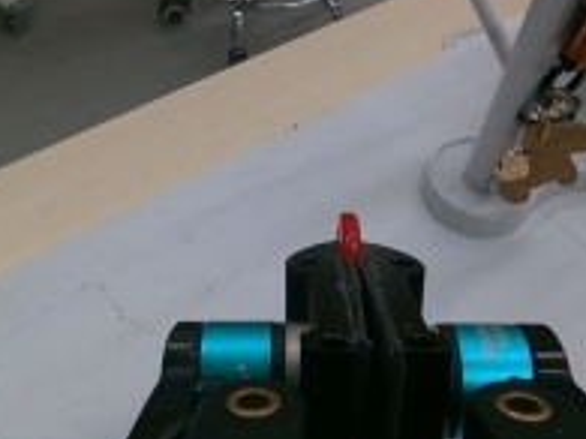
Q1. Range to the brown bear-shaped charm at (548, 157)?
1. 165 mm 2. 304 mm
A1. 2

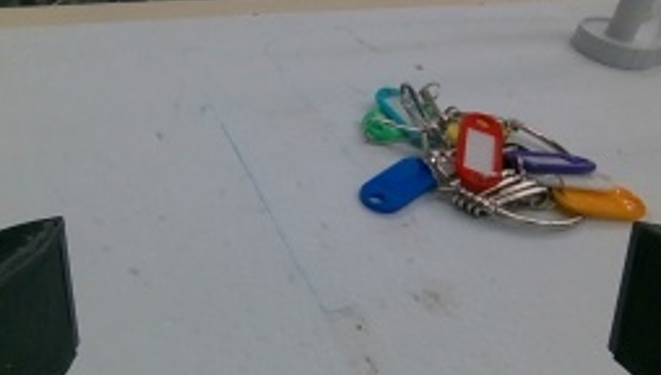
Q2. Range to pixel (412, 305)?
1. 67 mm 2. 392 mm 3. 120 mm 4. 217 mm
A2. 4

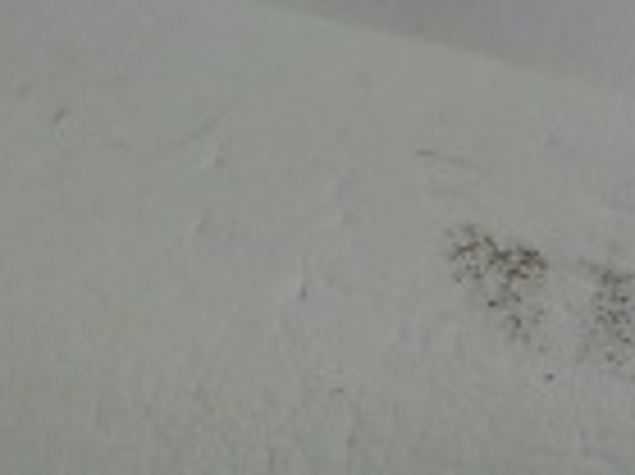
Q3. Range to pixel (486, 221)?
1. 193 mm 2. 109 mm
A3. 1

